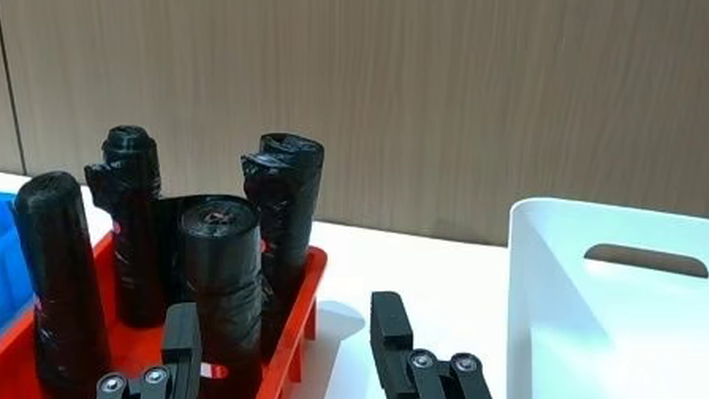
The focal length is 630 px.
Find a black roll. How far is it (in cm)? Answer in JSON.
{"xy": [72, 342], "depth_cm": 38.8}
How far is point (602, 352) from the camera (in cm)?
45.9
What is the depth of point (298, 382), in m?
0.442
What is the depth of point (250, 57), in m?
0.619
